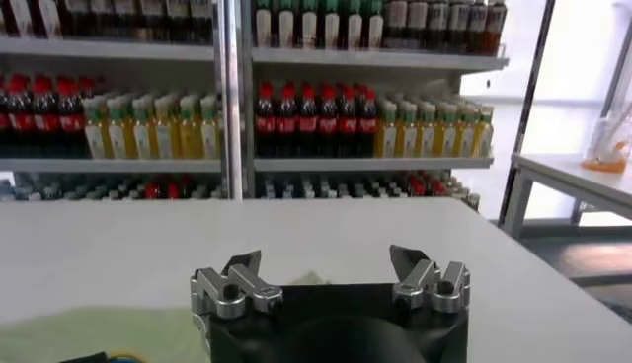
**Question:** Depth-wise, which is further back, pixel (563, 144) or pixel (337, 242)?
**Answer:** pixel (563, 144)

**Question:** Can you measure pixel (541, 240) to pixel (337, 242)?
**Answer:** roughly 221.5 centimeters

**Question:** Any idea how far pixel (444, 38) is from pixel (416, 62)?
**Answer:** roughly 15.0 centimeters

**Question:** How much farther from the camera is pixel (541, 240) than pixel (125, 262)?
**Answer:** roughly 172.3 centimeters

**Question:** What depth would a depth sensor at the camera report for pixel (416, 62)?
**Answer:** roughly 109.1 centimeters

